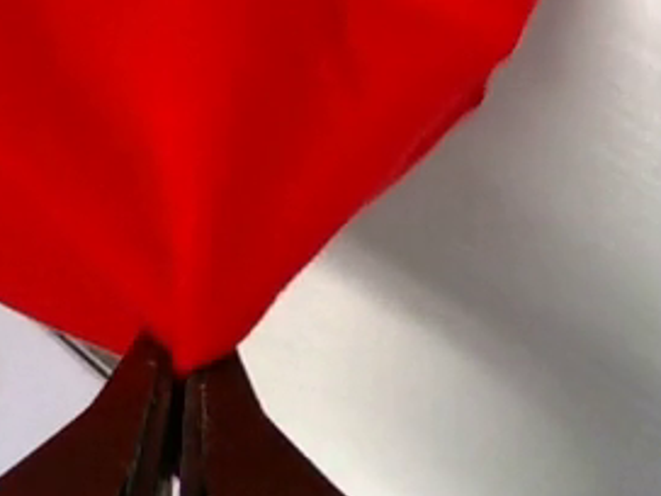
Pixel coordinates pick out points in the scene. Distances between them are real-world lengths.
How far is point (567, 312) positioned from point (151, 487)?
200 millimetres

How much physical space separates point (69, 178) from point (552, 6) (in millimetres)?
141

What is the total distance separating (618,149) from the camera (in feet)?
0.81

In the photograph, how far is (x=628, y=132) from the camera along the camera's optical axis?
24.5cm

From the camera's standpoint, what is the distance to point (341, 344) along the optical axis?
0.31 metres

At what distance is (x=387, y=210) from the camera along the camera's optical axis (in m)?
0.28

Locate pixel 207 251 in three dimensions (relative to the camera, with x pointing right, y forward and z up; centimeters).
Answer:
(-2.0, 15.1, -0.1)

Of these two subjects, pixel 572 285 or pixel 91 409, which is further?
pixel 572 285

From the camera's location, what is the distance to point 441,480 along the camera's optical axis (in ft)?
0.99

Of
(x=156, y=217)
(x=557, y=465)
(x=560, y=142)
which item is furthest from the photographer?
(x=557, y=465)

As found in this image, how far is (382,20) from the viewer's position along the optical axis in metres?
0.20

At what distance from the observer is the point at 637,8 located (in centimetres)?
23.5

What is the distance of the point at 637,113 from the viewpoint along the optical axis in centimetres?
24.2

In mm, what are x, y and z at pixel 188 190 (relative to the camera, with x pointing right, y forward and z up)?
(-24, 160, 10)

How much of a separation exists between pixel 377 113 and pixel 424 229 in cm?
9.2

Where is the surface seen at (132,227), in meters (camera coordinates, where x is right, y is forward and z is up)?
(-0.033, 0.156, 0.003)

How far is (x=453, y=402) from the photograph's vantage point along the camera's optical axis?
0.29m

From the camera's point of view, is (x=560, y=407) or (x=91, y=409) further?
(x=560, y=407)

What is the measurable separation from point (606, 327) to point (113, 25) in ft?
0.51

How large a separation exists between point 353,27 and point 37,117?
0.07 m

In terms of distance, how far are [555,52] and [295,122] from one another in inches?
3.69

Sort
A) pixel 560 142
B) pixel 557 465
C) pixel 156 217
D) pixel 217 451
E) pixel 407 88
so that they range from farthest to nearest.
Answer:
pixel 557 465 > pixel 560 142 > pixel 407 88 > pixel 156 217 > pixel 217 451

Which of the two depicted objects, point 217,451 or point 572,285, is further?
point 572,285
